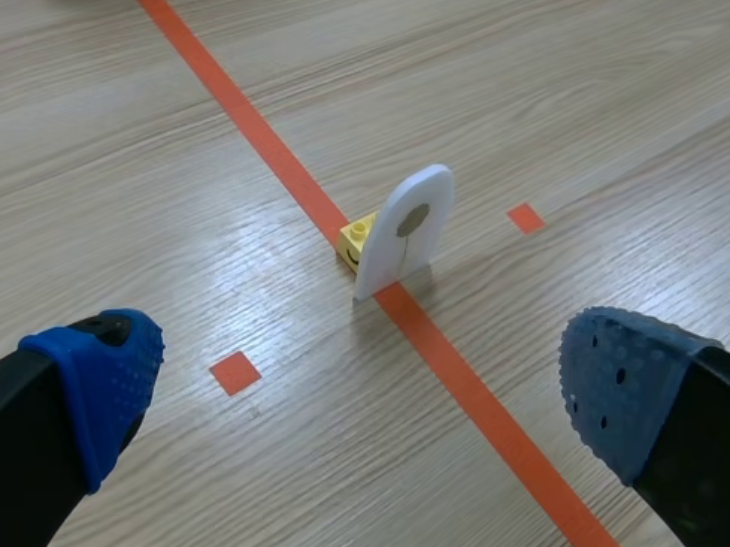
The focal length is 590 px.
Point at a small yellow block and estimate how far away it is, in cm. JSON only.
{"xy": [351, 238], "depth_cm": 33.8}
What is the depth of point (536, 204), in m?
0.391
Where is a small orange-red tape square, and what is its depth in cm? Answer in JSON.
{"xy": [236, 372], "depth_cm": 30.6}
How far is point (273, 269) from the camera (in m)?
0.342
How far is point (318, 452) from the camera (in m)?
0.290
